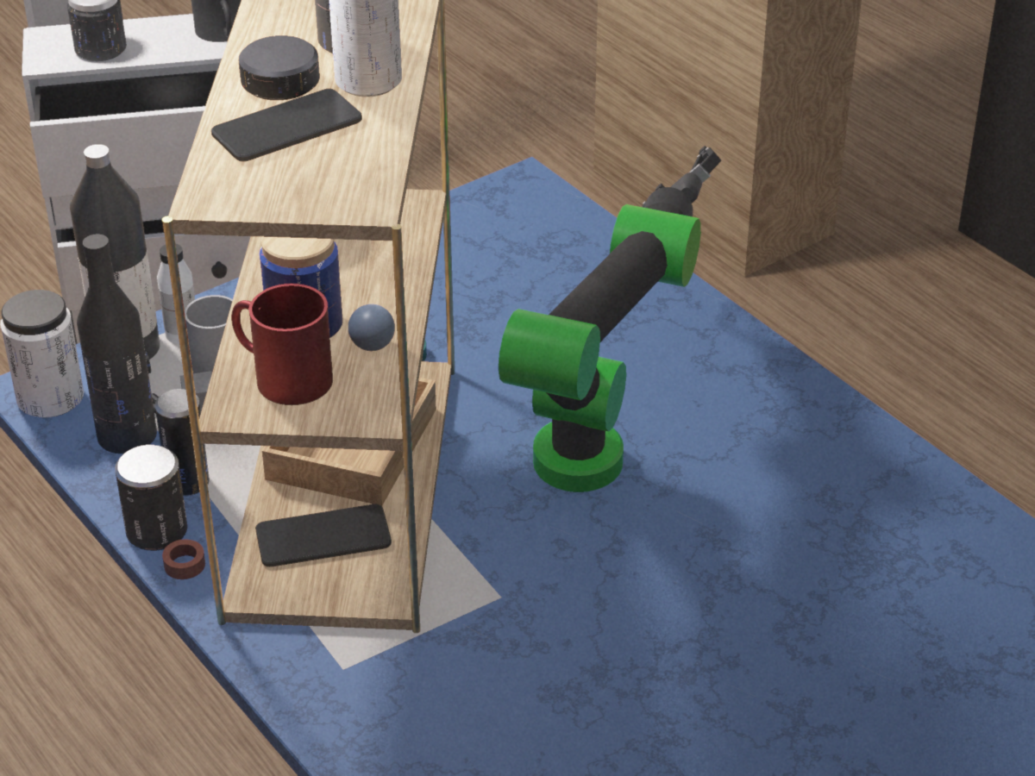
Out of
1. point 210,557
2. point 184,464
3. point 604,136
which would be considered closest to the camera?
point 210,557

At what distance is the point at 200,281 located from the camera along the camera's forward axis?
3547 millimetres

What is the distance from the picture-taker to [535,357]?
89.00 inches

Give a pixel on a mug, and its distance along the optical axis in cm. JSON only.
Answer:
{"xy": [288, 342], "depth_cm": 213.6}

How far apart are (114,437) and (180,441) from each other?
0.480ft

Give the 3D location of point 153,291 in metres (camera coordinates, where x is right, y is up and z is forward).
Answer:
(-0.633, 0.169, 3.543)

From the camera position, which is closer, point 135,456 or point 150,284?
point 135,456

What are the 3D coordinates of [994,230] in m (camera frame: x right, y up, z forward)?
(0.975, 0.322, 4.156)

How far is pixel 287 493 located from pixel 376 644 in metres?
0.27

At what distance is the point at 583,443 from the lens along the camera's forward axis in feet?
8.16

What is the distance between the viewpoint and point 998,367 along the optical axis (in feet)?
12.79

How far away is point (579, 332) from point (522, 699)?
412 millimetres

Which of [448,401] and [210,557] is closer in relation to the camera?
[210,557]

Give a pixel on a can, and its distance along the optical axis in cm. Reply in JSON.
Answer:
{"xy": [279, 67], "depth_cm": 214.1}

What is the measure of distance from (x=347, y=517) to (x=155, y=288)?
48.24 inches

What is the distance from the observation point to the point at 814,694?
7.390 feet

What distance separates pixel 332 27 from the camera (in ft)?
6.98

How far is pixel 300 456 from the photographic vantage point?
8.092ft

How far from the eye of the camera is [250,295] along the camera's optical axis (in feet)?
7.69
